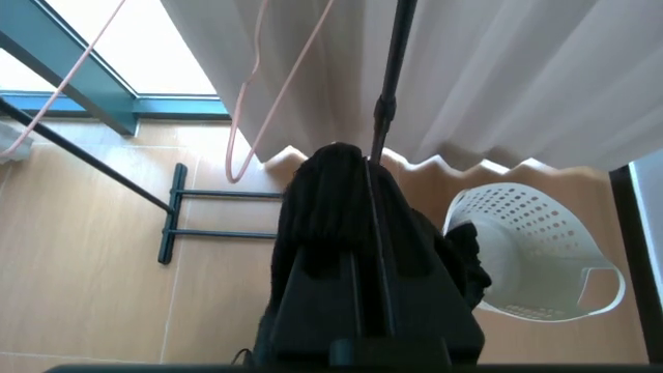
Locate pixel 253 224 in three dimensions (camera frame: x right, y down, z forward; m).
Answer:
(-0.305, 0.144, 1.324)

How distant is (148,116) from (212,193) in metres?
0.459

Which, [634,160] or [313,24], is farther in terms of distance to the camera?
[634,160]

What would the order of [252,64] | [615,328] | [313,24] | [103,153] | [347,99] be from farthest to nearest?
1. [103,153]
2. [615,328]
3. [347,99]
4. [252,64]
5. [313,24]

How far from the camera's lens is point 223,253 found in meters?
1.293

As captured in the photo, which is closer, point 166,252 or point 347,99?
point 347,99

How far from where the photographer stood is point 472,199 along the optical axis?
3.511 ft

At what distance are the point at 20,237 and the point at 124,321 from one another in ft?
1.859

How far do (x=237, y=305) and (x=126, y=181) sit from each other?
572 millimetres

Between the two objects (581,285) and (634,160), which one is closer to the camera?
(581,285)

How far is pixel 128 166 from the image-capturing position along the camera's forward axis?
1402 mm

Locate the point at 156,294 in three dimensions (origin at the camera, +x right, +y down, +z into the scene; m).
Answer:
(-0.650, 0.400, 1.249)

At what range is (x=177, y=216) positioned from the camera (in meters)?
1.333

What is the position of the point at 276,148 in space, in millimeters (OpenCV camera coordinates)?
(-212, -150, 1303)

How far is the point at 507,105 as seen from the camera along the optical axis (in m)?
0.911

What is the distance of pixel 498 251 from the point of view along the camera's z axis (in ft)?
4.100

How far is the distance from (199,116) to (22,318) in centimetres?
99.5

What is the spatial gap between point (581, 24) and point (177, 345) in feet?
4.806

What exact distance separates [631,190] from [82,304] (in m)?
2.067

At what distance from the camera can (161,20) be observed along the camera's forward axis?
101.9 centimetres

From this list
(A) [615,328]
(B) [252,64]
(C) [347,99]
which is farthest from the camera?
(A) [615,328]

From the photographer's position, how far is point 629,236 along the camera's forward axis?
1.223 meters

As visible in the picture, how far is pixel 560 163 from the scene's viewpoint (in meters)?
1.266
